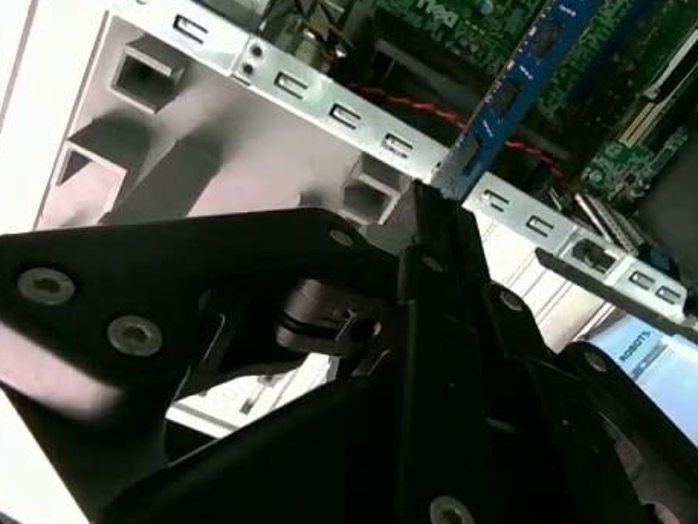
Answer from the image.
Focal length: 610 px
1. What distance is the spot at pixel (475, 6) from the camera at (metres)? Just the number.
0.341
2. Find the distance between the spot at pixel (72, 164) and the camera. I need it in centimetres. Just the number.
38.5
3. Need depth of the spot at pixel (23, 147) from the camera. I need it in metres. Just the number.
0.415
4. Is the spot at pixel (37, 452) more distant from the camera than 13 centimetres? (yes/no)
No.
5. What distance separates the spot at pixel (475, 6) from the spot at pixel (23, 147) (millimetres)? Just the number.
305
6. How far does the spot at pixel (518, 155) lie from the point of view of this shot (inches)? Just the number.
9.4
